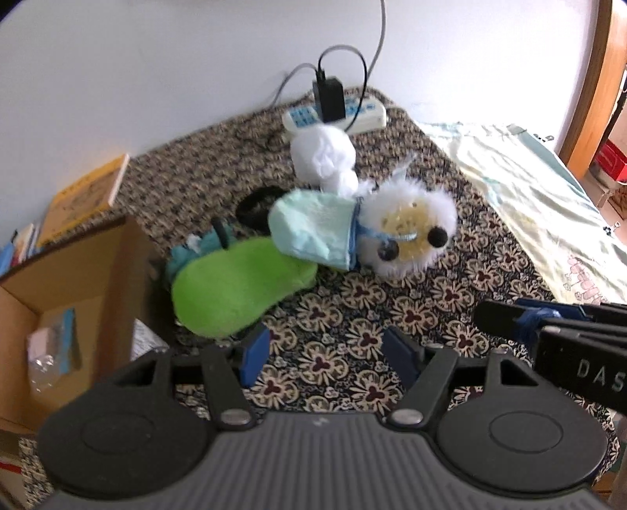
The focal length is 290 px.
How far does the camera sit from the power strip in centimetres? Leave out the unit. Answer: 42.7
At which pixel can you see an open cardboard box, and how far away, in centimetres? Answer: (78,298), 29.9 centimeters
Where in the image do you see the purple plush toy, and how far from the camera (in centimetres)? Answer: Purple plush toy not found.
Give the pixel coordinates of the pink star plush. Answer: Not in frame.
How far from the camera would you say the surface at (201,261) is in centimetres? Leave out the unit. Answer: 23.4
